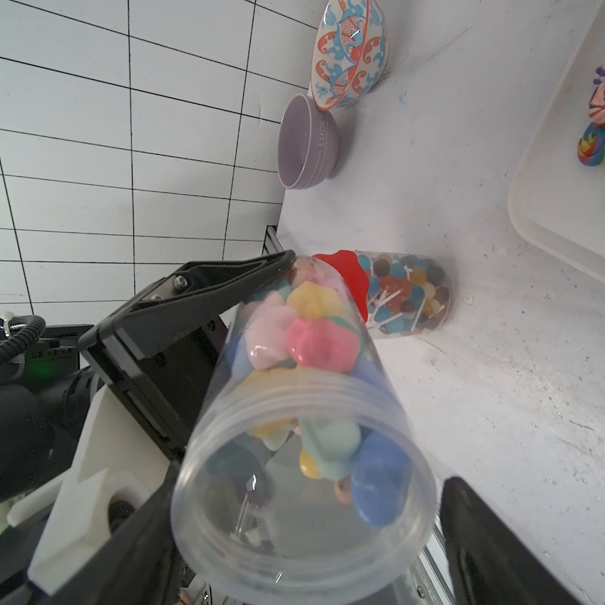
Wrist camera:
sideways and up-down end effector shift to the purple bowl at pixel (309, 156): 0.01 m left and 0.05 m up
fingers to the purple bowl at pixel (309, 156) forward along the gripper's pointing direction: 0.40 m
